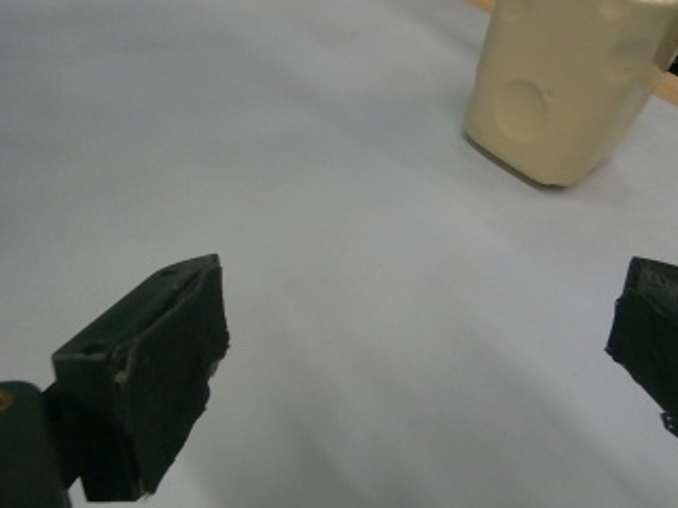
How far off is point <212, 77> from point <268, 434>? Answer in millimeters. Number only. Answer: 248
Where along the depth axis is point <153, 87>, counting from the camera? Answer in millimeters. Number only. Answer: 311
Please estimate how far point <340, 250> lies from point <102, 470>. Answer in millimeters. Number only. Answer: 170
